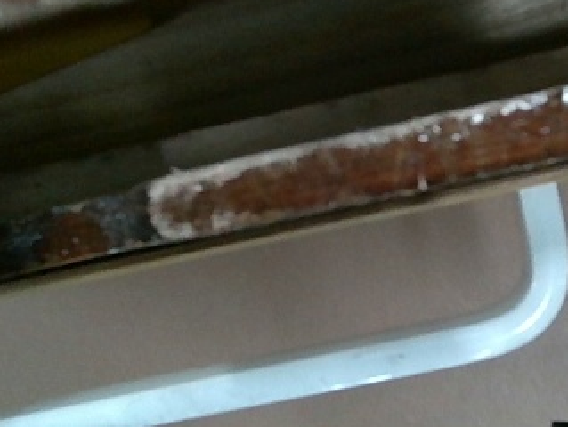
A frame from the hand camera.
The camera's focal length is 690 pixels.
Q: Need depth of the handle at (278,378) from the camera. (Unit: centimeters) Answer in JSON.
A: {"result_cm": 13.9}
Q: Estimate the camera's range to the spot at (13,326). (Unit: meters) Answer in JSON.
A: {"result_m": 0.317}
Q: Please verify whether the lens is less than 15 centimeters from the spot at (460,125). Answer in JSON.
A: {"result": true}
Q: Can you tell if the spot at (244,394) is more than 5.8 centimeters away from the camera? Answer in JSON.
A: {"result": true}
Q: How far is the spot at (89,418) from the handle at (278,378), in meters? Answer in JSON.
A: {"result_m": 0.038}
